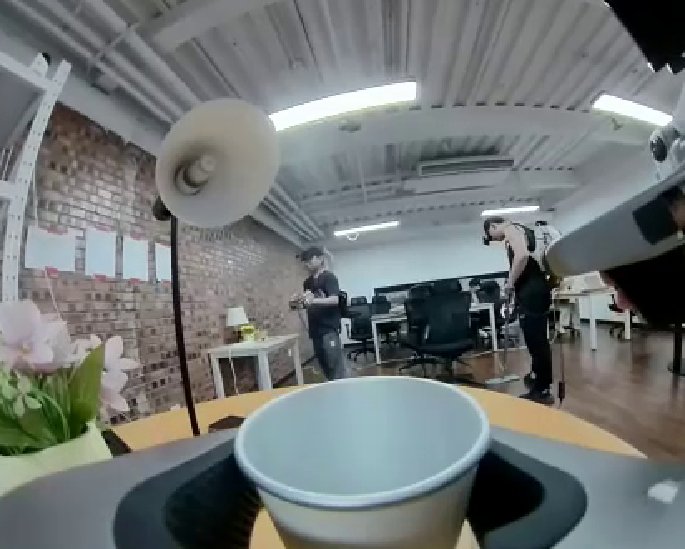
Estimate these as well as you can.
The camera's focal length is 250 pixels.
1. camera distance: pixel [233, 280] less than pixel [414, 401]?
No.
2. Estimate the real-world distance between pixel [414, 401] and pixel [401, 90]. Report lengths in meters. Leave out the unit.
1.93
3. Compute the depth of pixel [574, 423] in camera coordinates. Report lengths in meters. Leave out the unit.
0.25
